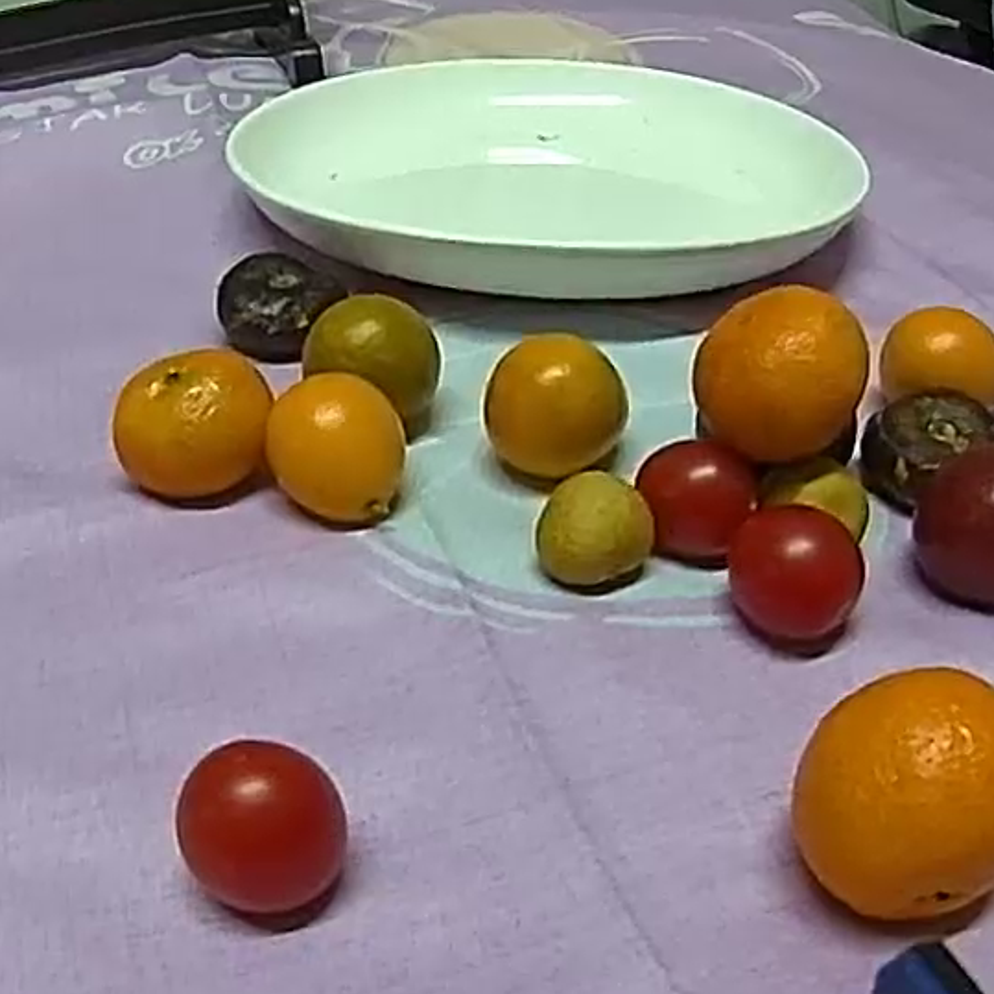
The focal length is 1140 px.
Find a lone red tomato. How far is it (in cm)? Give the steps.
Pixel: (262, 828)
Edge pixels: (260, 740), (260, 924)
Size in the image = 924 - 740 = 184 px
Physical size ~ 3.2 cm
Distance from the camera = focal length * physical size / size in the image = 1140 * 3.2 / 184 = 19.8 cm
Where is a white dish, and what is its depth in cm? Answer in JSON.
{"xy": [332, 168], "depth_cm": 45.9}
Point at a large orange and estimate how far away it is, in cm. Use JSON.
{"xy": [917, 792], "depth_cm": 16.5}
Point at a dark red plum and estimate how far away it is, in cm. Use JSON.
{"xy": [991, 524], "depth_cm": 23.2}
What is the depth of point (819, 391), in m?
0.24
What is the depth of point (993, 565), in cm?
23.4
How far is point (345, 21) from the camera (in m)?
0.69
